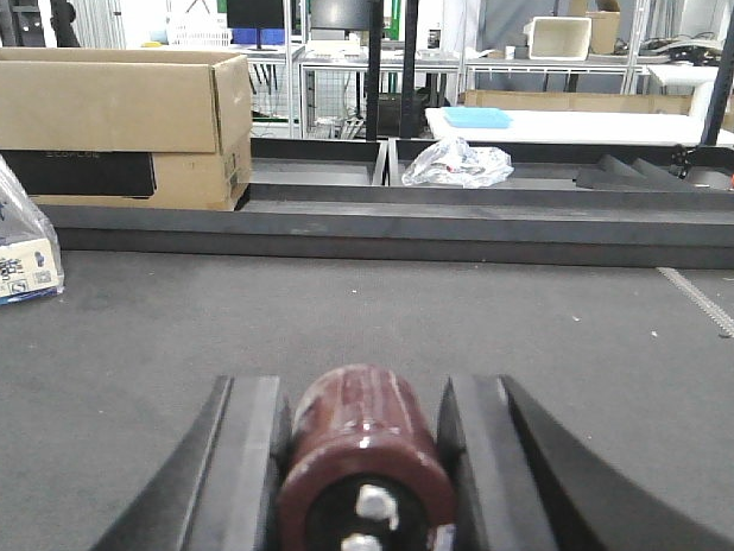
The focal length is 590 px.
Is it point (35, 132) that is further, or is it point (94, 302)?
point (35, 132)

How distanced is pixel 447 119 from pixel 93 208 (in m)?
1.43

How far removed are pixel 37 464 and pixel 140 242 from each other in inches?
18.28

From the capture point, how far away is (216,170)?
915mm

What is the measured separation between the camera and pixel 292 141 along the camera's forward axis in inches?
65.47

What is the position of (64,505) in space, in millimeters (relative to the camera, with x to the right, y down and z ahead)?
(-247, 188, 489)

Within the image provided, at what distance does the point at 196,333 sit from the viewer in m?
0.73

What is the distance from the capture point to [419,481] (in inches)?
3.51

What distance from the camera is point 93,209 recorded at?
905 millimetres

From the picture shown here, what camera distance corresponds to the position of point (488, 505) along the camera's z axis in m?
0.08

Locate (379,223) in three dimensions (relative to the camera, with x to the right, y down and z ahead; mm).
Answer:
(19, -80, 901)

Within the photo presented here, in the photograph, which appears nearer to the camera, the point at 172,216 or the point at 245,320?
the point at 245,320

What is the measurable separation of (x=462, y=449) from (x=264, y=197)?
1.10m

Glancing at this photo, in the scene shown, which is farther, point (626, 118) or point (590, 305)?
point (626, 118)

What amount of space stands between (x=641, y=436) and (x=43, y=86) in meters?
0.89

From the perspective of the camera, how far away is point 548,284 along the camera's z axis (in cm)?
85.9

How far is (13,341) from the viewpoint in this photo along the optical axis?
70.4cm
